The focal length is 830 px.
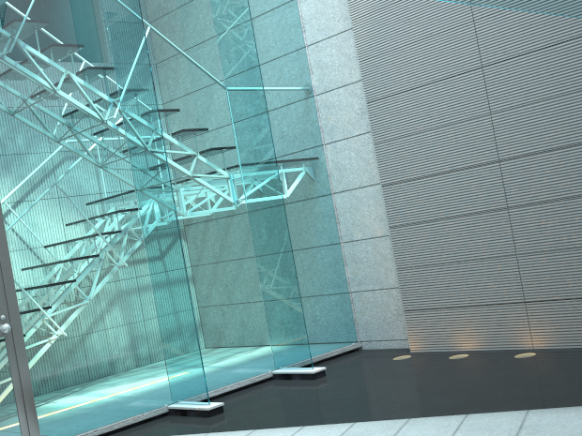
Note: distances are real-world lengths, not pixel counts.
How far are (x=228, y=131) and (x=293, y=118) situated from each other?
0.70 meters

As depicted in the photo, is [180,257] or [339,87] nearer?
[180,257]

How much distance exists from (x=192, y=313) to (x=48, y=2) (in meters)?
2.13

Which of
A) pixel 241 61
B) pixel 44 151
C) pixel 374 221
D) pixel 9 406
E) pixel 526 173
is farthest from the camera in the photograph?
pixel 374 221

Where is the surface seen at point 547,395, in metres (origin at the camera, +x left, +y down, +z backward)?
(-1.27, 0.88, -4.16)

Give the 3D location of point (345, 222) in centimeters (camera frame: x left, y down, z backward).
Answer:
(-44, 4, -666)

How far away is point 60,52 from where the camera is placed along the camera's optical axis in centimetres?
513

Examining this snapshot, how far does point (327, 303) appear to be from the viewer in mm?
6503

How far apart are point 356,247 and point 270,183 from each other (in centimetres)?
112

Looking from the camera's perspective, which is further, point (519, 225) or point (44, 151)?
point (519, 225)

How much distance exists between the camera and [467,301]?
574 cm

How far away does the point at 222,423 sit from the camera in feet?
15.7

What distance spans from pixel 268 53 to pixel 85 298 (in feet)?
8.18

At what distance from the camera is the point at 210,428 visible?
4.69m

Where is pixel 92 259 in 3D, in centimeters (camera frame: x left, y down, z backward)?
(122, 25, -509)

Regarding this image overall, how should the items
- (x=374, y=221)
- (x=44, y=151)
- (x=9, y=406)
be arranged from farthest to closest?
(x=374, y=221) → (x=44, y=151) → (x=9, y=406)

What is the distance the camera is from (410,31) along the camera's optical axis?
5.82 m

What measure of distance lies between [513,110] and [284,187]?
72.3 inches

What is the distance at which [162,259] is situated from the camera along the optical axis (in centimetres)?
525

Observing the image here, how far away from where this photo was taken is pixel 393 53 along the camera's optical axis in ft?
19.5

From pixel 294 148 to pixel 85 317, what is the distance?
7.42ft

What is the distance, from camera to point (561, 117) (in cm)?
513
